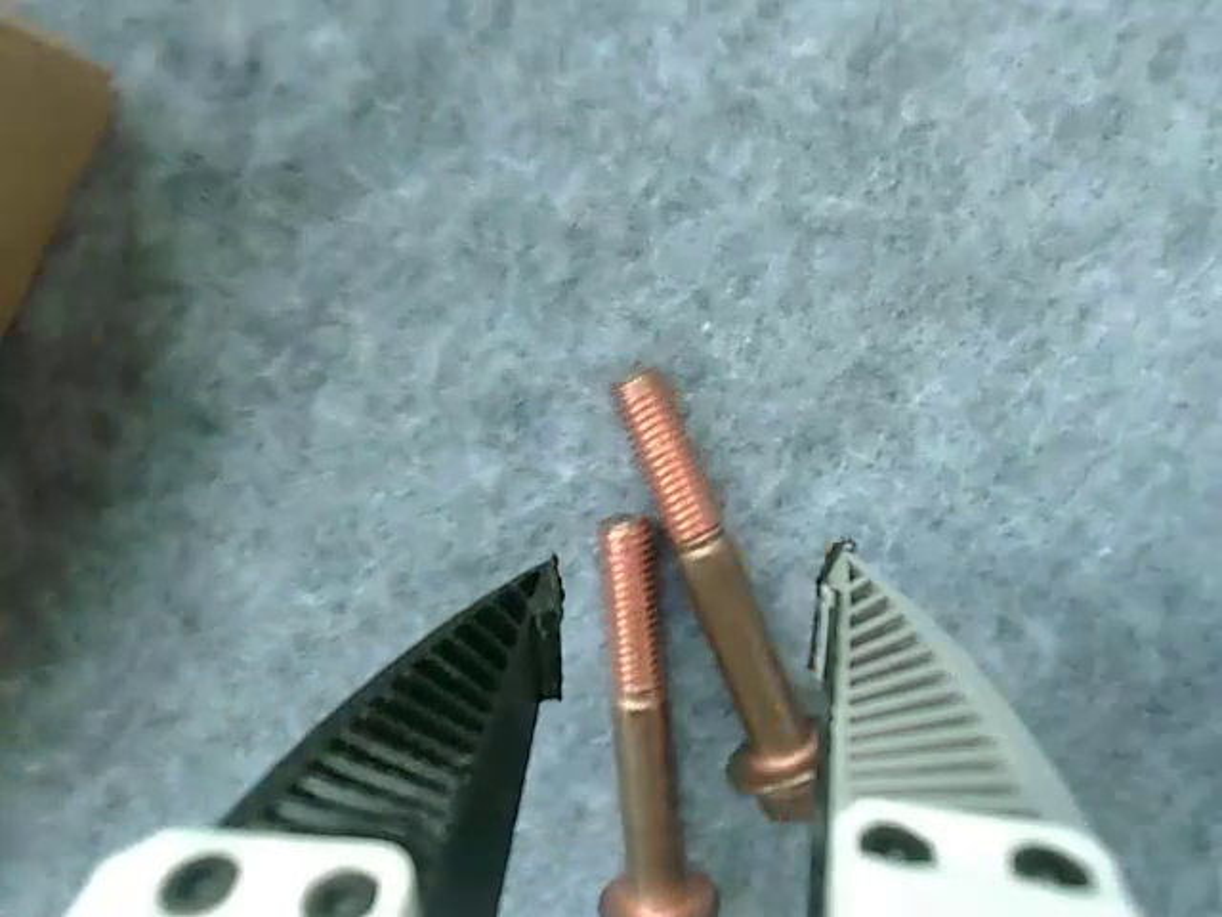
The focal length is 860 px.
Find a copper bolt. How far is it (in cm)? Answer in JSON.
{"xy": [770, 768], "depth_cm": 13.7}
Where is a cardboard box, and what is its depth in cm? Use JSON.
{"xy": [52, 94], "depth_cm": 12.2}
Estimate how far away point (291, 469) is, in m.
0.15
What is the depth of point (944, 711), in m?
0.09
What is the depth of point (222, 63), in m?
0.14
